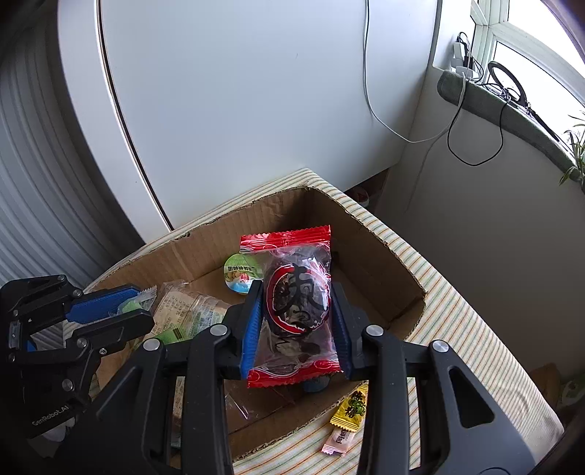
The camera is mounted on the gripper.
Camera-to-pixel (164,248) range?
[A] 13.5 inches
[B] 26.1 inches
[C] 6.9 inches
[C] 6.9 inches
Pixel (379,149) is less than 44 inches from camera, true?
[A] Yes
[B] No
[A] Yes
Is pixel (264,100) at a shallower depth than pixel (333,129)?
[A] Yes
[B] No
[A] Yes
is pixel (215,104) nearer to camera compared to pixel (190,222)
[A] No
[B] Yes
[B] Yes
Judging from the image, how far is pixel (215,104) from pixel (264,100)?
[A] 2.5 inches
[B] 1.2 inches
[A] 2.5 inches
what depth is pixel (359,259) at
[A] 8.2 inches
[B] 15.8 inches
[A] 8.2 inches
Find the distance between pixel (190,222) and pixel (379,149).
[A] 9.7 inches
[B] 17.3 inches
[B] 17.3 inches
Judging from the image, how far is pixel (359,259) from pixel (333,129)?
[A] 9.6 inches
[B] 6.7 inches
[A] 9.6 inches
